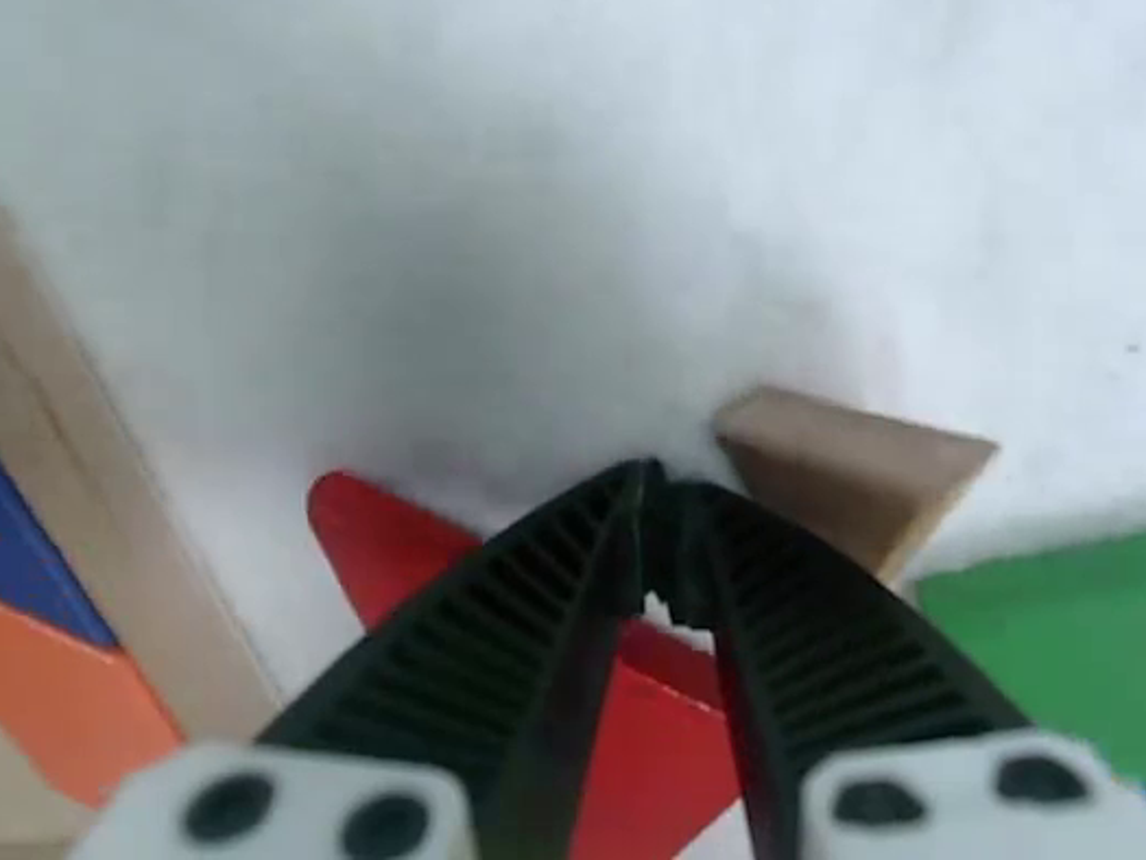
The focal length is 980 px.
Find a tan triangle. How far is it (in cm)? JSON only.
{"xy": [863, 479], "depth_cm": 11.5}
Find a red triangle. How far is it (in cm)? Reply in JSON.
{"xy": [660, 782], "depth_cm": 16.1}
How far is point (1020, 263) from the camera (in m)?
0.116
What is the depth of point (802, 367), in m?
0.125
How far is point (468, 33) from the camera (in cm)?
10.8
